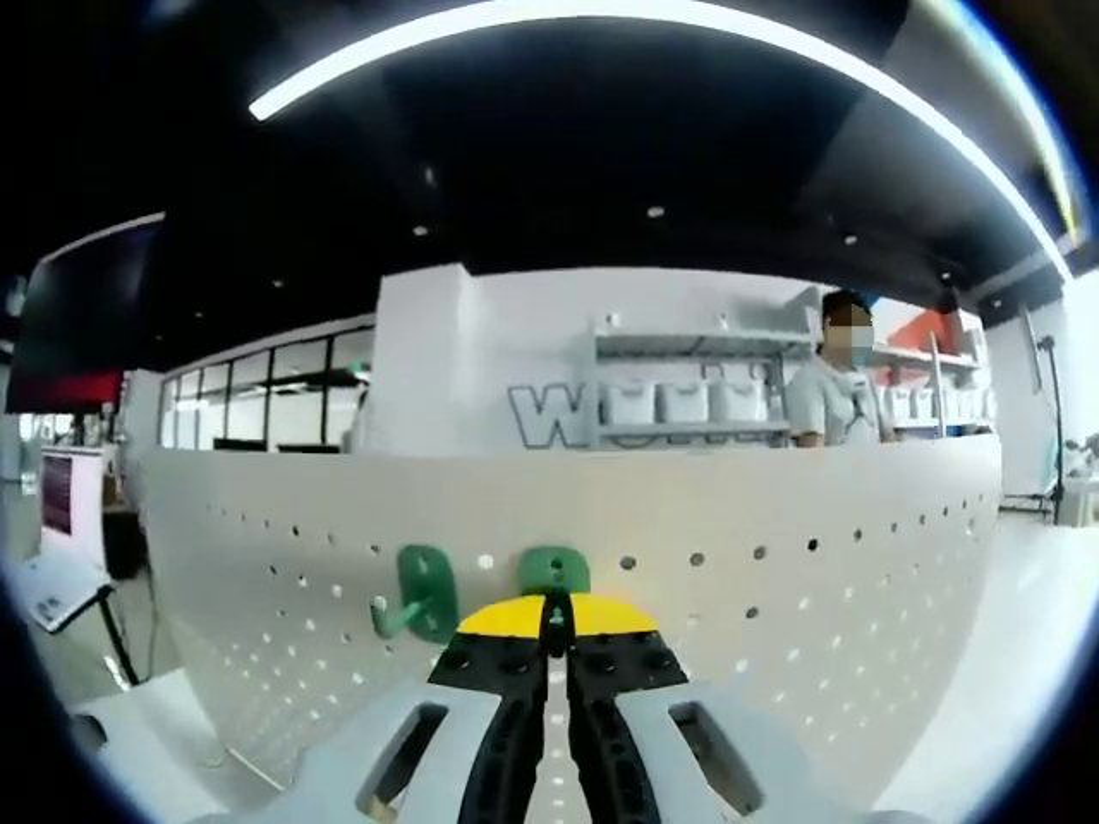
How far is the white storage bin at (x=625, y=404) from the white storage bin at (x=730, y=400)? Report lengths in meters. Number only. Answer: 0.620
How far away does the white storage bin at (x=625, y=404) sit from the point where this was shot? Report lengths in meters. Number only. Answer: 1.949
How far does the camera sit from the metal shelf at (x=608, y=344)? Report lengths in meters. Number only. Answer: 2.186
